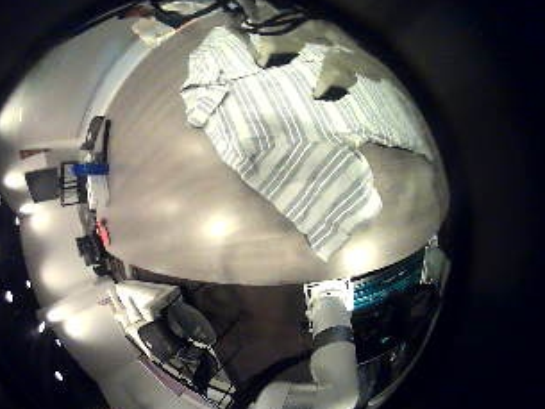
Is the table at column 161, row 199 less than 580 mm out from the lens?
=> Yes
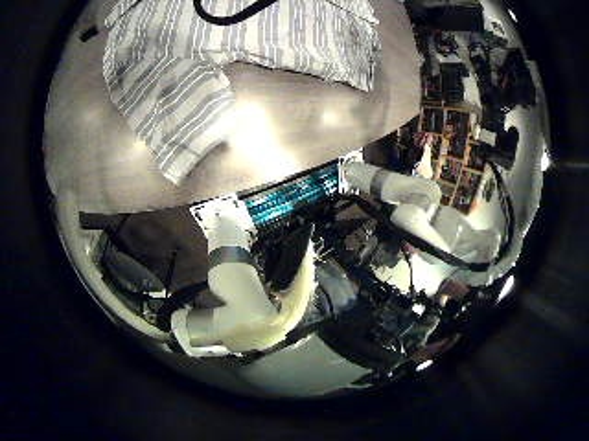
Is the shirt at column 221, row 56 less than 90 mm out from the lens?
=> No
